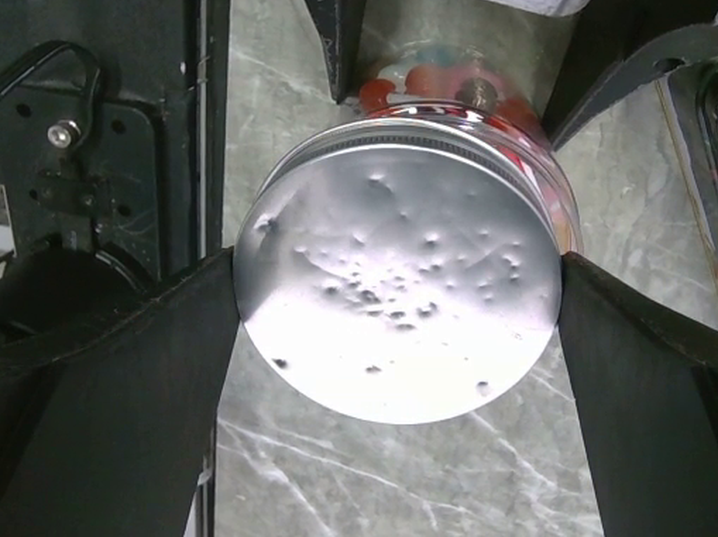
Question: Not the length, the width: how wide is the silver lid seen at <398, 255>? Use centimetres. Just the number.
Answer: 7.9

